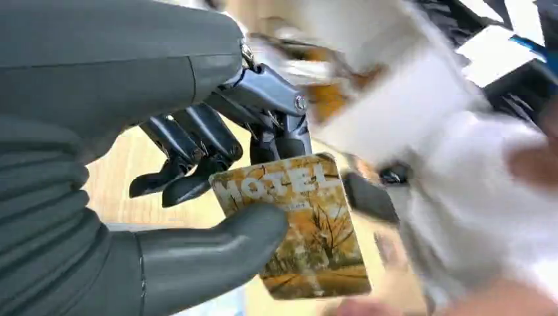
Operator: is the point at (381,260) further away than 69 cm from cam
Robot: nope
Operator: Is it the case that the point at (324,124) is closer to the camera than the point at (394,275)?
Robot: nope
Operator: Guess how far the point at (372,253) is from the lens. Give it in cm.
Robot: 42.8 cm
Operator: Depth reading at the point at (451,85) (cm)?
Robot: 52.3 cm
Operator: How far off is the point at (391,259) from whoever took this picture (cm)?
Robot: 46.7 cm
Operator: Estimate the camera's range to the point at (349,189). Give it in cm.
Robot: 49.1 cm
